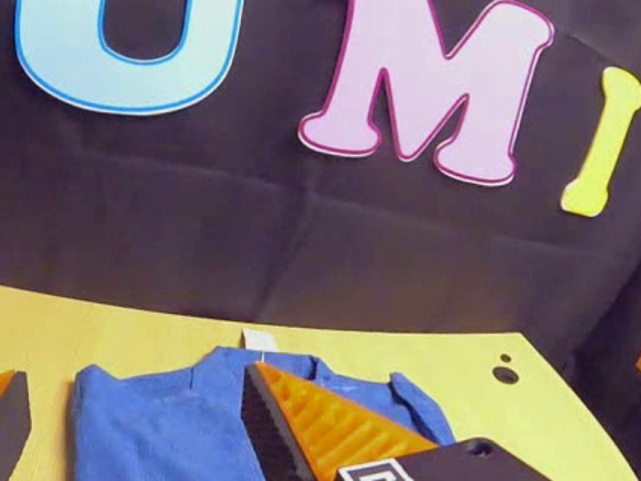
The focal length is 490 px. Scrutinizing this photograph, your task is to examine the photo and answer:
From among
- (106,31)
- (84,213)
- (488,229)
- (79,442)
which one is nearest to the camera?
(79,442)

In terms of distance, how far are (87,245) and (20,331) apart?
0.599ft

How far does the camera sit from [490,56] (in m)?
0.633

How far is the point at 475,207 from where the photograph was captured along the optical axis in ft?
2.498

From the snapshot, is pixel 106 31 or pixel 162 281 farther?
pixel 162 281

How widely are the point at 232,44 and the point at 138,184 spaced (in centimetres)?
25.4

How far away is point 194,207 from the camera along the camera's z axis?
26.12 inches

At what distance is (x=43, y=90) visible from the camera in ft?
1.723

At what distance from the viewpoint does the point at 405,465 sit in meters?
0.093

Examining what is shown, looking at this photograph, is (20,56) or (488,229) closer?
(20,56)

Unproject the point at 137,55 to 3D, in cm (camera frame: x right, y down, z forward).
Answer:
(-21.8, -26.7, 53.6)

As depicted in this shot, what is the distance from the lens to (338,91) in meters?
0.616

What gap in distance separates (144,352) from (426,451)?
603 millimetres

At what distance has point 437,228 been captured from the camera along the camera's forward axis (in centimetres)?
76.3

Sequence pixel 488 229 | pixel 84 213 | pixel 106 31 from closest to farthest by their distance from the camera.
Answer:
1. pixel 106 31
2. pixel 84 213
3. pixel 488 229

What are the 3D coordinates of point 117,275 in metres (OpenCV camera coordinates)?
(-0.312, 0.066, 0.705)

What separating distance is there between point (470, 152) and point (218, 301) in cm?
47.1

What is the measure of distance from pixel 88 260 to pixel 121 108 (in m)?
0.282

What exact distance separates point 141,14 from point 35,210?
362mm

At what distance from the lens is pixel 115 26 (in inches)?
20.10

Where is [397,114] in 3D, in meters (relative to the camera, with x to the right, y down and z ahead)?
(0.116, -0.188, 0.648)

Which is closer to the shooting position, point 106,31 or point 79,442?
point 79,442

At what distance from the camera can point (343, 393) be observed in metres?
0.634
